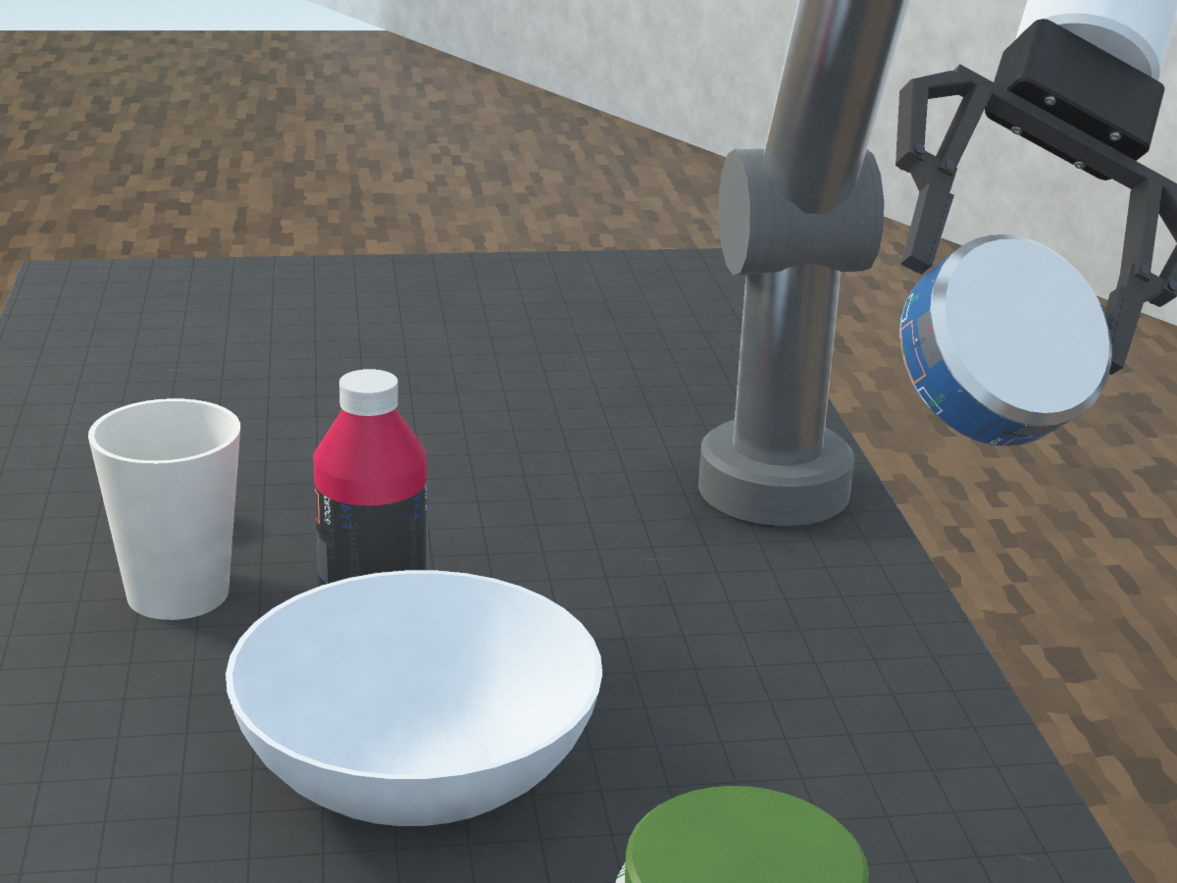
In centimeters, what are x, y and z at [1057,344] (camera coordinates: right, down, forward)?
(19.3, -4.0, 72.5)

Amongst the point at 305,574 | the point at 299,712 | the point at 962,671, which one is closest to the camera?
the point at 299,712

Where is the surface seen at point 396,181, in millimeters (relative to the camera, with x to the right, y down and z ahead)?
(-422, -571, 3876)

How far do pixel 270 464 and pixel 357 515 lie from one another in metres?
0.237

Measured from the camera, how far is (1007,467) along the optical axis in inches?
106.74

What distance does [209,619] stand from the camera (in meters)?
0.968

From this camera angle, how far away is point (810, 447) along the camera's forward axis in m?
1.083

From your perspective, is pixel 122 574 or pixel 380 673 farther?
pixel 122 574

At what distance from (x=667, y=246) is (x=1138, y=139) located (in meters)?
2.795

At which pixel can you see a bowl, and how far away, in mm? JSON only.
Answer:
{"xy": [414, 694], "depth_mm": 895}

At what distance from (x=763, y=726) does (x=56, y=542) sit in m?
0.436

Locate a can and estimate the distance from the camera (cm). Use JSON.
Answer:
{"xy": [1005, 340], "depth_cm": 71.7}

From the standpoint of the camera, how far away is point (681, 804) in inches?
24.60

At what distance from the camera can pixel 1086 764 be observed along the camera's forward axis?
2028mm

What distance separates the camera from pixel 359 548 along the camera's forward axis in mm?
925

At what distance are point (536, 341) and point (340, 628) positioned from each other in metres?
0.479

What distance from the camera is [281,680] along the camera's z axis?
2.832 feet

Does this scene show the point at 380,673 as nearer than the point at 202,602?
Yes

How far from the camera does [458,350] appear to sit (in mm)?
1314
